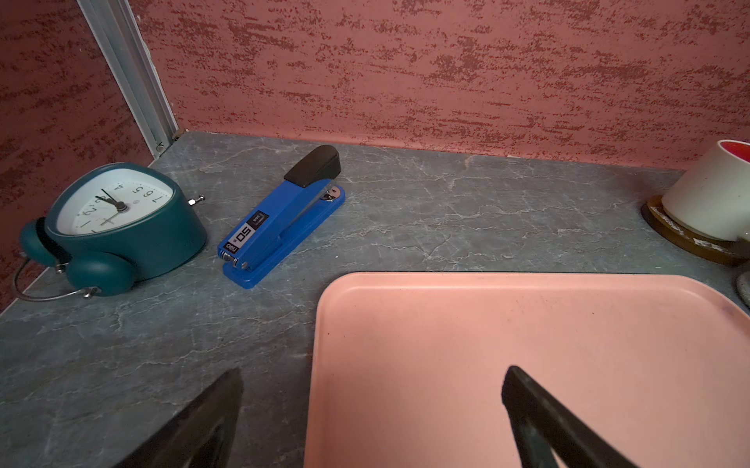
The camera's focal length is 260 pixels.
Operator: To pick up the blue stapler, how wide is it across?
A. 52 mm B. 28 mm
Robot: A
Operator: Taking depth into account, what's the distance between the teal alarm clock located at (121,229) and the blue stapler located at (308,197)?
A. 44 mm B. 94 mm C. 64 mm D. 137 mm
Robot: D
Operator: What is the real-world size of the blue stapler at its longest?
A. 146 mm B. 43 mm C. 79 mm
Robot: A
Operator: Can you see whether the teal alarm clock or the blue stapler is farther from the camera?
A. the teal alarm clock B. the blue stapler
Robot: B
